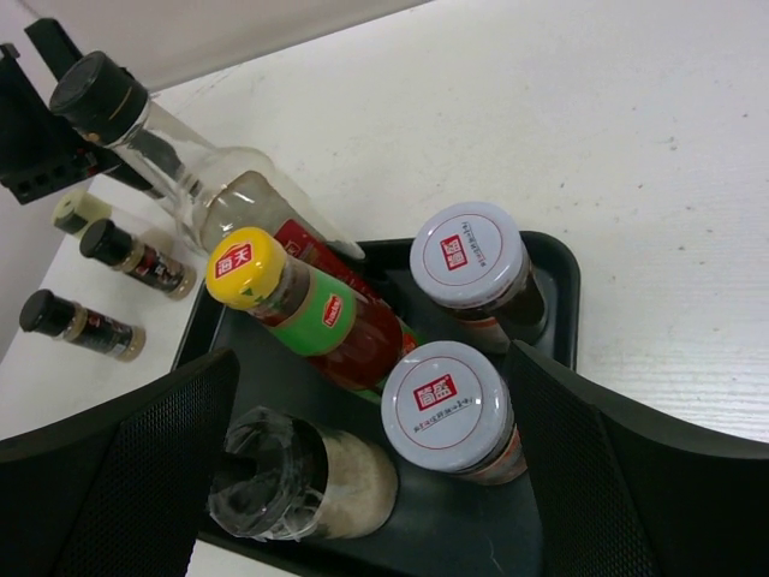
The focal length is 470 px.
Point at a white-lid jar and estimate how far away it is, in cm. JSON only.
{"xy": [447, 409], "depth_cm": 22.2}
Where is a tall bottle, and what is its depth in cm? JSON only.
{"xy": [222, 191], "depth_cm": 22.3}
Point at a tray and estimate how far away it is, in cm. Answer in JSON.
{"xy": [449, 525], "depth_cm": 28.7}
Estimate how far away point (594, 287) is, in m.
0.31
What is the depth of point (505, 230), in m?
0.25
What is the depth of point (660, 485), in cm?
6.4
